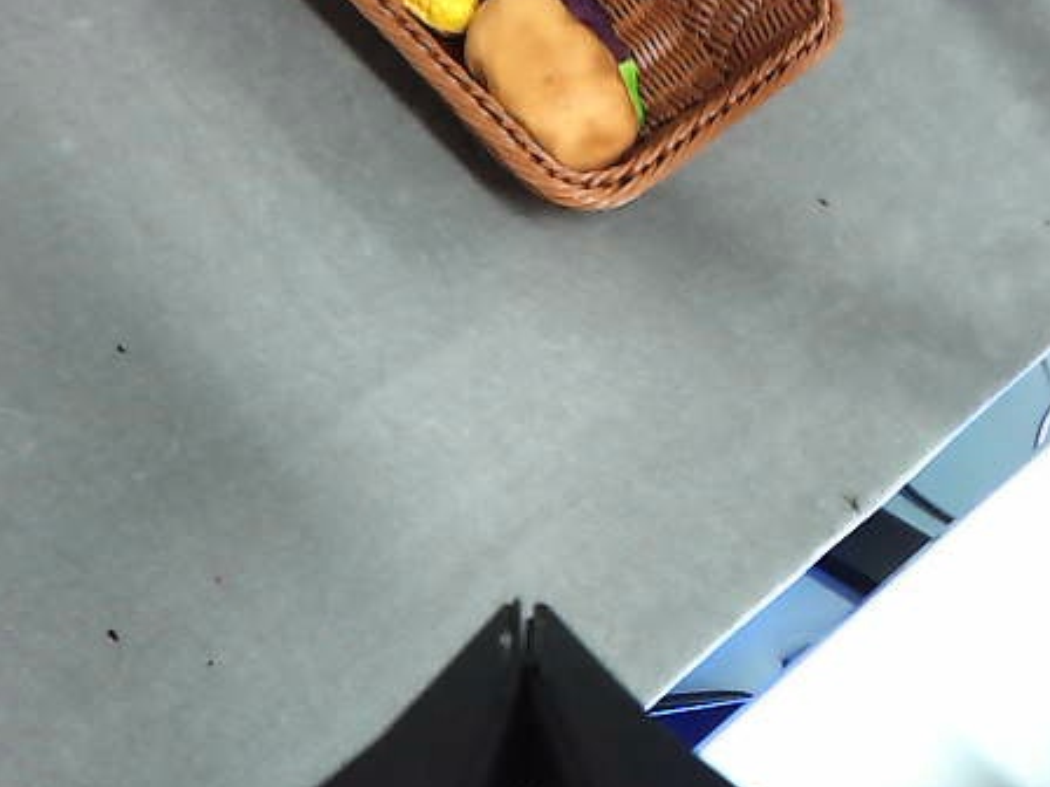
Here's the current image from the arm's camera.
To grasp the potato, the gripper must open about 5.4 centimetres.
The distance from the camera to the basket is 53.8 centimetres.
